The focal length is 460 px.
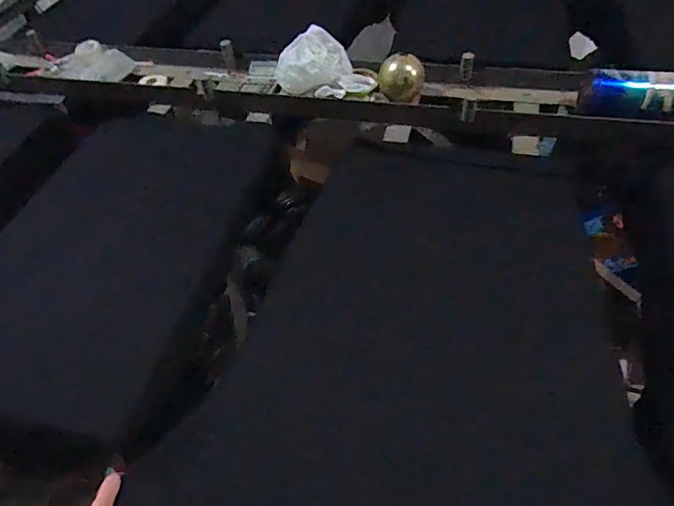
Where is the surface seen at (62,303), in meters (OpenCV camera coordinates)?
(-0.891, 0.165, 1.485)

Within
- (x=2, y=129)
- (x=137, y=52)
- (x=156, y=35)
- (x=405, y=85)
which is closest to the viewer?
(x=405, y=85)

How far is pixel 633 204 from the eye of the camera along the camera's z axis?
0.834m

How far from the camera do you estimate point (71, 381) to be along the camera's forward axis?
60.38 inches

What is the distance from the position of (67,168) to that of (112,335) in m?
0.757

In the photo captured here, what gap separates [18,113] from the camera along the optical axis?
1146 mm

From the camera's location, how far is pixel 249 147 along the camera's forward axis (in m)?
1.066

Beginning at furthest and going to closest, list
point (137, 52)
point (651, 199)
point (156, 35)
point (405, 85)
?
1. point (156, 35)
2. point (137, 52)
3. point (405, 85)
4. point (651, 199)

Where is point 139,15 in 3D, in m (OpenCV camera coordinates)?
(-0.823, -0.986, 1.902)

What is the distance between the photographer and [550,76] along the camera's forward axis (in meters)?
0.983

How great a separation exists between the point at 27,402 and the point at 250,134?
1.191 m

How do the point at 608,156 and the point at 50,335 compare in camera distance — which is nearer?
the point at 608,156

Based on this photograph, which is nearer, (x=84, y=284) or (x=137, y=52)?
(x=137, y=52)

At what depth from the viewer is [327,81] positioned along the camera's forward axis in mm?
985

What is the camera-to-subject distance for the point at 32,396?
59.56 inches

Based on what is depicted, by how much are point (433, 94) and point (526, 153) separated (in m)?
0.262

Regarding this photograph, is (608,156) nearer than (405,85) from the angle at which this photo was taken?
Yes

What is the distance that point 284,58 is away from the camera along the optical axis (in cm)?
100.9

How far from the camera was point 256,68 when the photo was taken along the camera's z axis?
3.570 ft

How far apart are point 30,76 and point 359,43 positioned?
995mm

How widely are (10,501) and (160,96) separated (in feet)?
4.357

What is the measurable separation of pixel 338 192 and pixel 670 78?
0.672 meters

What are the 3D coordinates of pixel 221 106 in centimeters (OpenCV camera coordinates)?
(-27.2, -34.6, 107.7)
